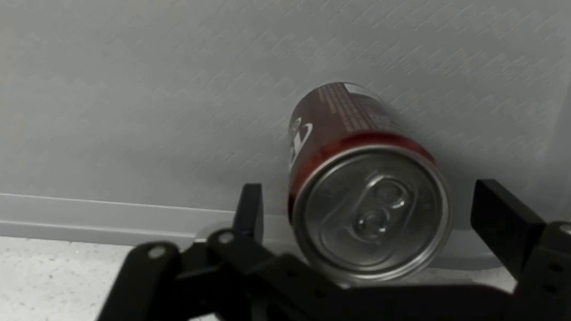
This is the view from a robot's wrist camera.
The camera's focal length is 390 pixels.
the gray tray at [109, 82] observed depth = 0.220 m
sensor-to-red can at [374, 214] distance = 0.129 m
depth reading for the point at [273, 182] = 0.242 m
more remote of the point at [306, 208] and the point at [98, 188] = The point at [98, 188]
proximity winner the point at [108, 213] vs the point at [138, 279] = The point at [138, 279]
